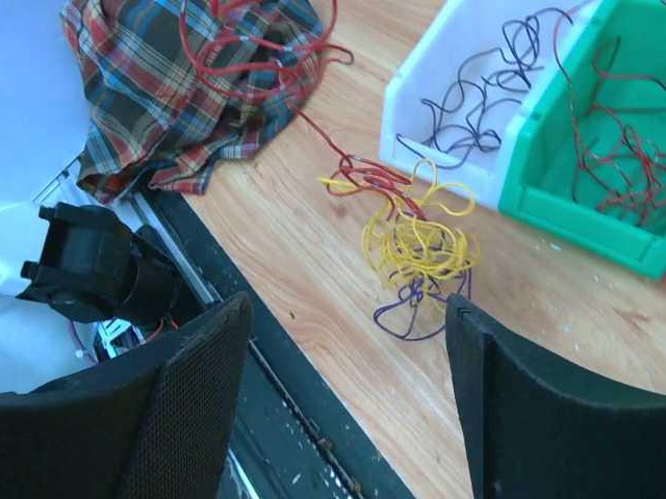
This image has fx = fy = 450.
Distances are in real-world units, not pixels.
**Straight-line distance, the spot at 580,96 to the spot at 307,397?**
about 33.4 cm

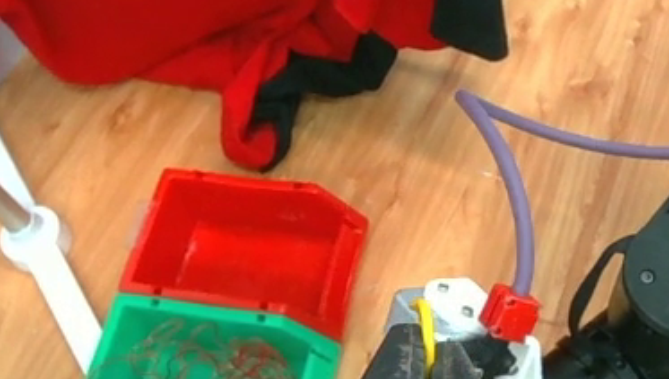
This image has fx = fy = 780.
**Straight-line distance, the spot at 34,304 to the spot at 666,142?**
about 61.9 cm

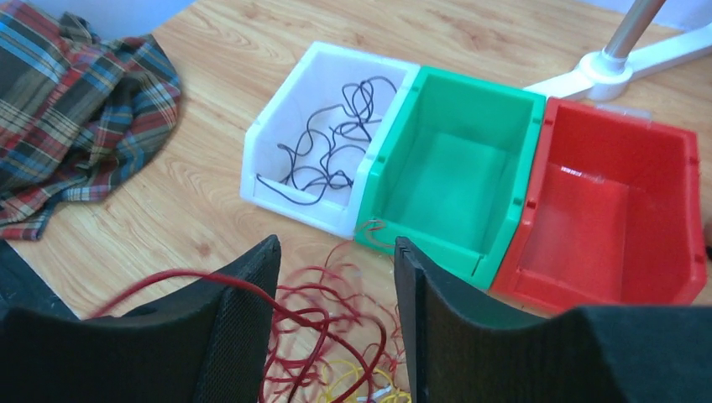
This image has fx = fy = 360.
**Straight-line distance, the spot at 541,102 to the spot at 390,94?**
about 14.3 cm

